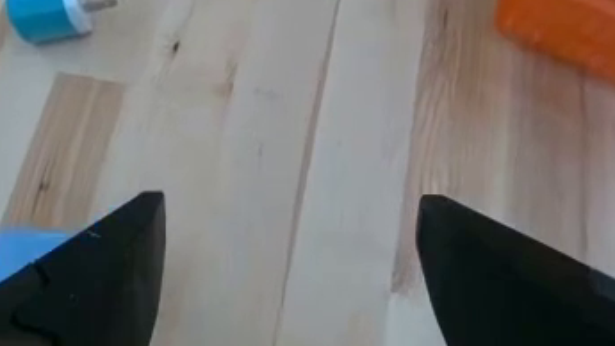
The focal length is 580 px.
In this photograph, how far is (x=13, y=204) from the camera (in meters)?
0.258

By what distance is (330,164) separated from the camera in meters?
0.272

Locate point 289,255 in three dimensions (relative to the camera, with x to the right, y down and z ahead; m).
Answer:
(-0.009, 0.036, 0.259)

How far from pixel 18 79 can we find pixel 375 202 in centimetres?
18.6

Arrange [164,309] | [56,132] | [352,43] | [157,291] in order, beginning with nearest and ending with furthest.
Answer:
1. [157,291]
2. [164,309]
3. [56,132]
4. [352,43]

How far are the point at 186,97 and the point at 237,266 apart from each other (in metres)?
0.086

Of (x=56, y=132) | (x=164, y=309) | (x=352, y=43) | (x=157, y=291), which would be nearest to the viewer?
(x=157, y=291)

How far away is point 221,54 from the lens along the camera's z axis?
286mm

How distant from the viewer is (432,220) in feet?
0.337

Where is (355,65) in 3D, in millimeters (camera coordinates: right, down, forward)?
(23, -54, 288)

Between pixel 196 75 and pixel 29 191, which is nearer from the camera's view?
pixel 29 191

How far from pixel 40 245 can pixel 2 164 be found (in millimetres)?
61

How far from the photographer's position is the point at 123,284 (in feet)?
0.256

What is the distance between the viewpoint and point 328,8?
29.8 cm

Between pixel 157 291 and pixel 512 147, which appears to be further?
pixel 512 147

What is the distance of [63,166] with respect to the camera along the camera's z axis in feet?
0.868

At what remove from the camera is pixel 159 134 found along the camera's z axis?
272 millimetres

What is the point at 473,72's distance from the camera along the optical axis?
0.291m

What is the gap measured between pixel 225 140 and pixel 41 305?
0.213 m

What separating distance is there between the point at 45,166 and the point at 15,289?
219 mm

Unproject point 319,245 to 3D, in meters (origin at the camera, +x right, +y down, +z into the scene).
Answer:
(0.005, 0.031, 0.261)

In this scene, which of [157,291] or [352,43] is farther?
[352,43]

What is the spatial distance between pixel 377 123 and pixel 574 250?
0.100m
